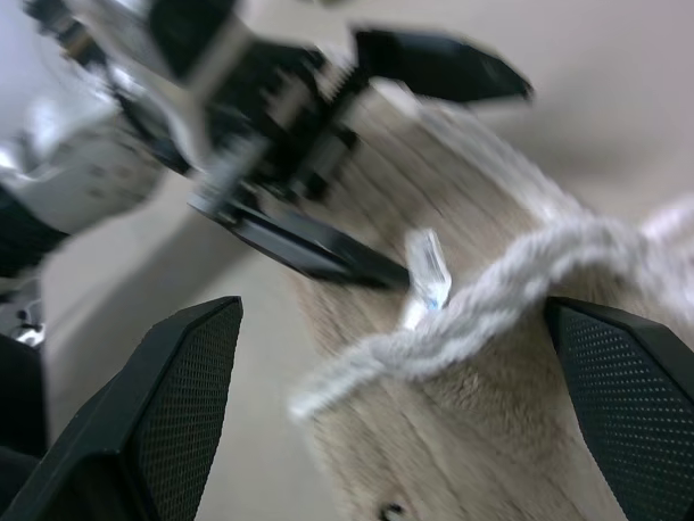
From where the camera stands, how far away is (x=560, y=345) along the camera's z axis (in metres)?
0.10

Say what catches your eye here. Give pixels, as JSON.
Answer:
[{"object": "towel", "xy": [464, 423]}]

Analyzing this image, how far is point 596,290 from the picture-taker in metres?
0.11

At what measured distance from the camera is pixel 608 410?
7.9cm

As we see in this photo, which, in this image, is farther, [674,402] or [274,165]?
[274,165]

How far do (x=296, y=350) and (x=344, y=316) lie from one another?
1.08 inches

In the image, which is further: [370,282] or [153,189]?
[153,189]

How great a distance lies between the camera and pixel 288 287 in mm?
222

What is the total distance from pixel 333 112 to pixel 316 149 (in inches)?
0.66

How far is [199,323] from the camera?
0.08 m

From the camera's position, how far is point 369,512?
0.476ft

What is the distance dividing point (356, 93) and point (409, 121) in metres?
0.06

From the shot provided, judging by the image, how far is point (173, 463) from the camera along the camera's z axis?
0.06 m

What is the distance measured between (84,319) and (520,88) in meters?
0.29

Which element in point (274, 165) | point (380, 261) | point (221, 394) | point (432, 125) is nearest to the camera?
point (221, 394)

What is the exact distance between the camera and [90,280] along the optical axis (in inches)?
12.56

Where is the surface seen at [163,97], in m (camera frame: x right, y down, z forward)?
(-0.066, -0.059, 0.161)

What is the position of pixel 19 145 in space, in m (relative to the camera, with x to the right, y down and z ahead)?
(-0.163, -0.058, 0.220)
